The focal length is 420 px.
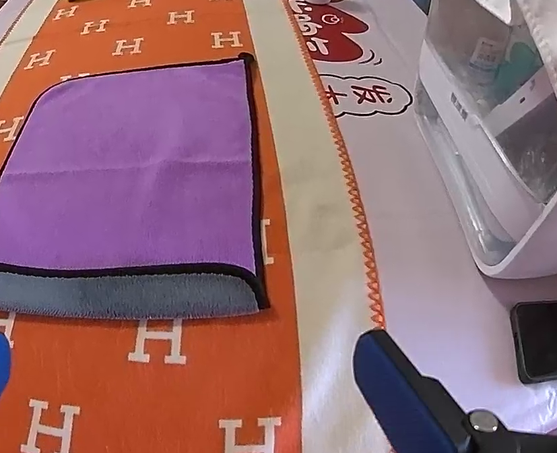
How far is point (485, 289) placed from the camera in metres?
0.347

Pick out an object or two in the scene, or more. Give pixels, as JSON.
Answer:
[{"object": "white appliance", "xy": [537, 125]}]

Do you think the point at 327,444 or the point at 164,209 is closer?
the point at 327,444

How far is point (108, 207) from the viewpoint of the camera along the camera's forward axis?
1.203 ft

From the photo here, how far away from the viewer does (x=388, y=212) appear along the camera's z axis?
1.277 feet

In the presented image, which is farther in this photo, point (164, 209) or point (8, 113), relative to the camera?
point (8, 113)

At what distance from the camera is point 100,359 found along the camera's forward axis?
0.938 ft

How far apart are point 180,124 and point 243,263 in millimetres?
189

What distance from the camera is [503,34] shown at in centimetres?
32.3

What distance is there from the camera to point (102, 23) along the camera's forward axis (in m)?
0.592

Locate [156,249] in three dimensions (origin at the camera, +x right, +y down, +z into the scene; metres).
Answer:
(-0.104, 0.021, 0.344)

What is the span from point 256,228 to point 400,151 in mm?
193

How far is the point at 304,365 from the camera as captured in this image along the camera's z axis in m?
0.299

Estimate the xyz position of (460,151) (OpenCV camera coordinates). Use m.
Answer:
(0.164, -0.063, 0.335)

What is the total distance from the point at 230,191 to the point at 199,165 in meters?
0.047

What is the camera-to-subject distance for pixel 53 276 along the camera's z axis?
1.021 ft

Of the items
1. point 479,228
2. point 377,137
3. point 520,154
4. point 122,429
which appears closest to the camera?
point 122,429

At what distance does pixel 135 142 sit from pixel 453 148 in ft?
1.141
